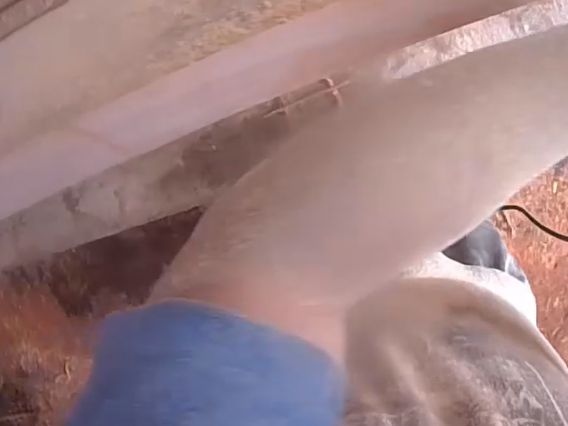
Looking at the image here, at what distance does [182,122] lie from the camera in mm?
330

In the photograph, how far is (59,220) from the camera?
1.570ft

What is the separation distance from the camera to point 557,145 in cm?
18.9

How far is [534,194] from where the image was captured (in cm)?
127.8
